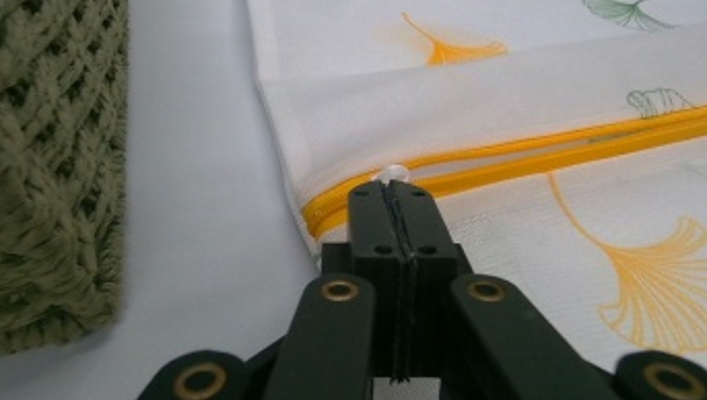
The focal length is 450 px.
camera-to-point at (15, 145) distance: 7.0 cm
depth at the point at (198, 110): 15.8 cm
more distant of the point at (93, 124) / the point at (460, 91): The point at (460, 91)
